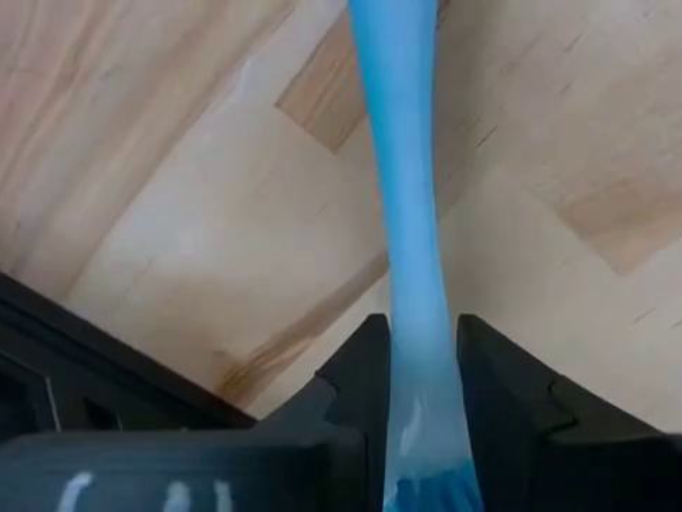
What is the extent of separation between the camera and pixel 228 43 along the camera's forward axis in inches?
3.62

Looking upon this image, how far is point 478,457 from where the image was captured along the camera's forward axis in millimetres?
87

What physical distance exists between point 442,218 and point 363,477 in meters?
0.060

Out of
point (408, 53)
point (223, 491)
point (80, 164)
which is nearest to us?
point (223, 491)

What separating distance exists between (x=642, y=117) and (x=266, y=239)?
88 mm

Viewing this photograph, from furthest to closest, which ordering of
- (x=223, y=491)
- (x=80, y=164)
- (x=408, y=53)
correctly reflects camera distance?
(x=80, y=164) > (x=408, y=53) > (x=223, y=491)

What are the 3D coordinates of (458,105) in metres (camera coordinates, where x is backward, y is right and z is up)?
(-0.093, 0.024, 0.031)

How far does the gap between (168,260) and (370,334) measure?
0.186ft

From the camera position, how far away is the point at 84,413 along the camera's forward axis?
4.80 inches

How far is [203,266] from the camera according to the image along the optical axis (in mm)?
118

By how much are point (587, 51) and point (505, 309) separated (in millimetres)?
63

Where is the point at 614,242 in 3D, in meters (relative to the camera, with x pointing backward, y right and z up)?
(-0.105, 0.066, 0.003)

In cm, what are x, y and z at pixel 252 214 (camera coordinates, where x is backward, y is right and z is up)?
(-11.0, -2.0, 1.0)

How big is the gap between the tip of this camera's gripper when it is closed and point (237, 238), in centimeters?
5.2

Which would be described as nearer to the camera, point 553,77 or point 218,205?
point 553,77

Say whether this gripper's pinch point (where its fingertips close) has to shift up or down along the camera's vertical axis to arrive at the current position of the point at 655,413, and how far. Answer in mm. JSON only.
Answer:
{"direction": "down", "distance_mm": 28}

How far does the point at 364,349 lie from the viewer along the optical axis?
85mm

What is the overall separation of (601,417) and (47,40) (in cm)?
11.8

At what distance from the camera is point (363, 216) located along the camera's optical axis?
108 mm

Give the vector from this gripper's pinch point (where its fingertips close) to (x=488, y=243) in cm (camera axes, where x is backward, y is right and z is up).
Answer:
(0.0, 1.4, 2.3)

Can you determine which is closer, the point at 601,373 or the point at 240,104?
the point at 240,104

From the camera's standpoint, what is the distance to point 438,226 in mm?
107

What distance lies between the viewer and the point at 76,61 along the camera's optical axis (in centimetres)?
9.7

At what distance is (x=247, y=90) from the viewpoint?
0.096m

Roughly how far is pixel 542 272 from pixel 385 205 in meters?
0.045

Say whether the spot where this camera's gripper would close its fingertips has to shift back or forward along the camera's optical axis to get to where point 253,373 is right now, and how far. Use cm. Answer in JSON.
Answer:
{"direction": "forward", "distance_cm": 2.7}

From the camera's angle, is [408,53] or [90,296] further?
[90,296]
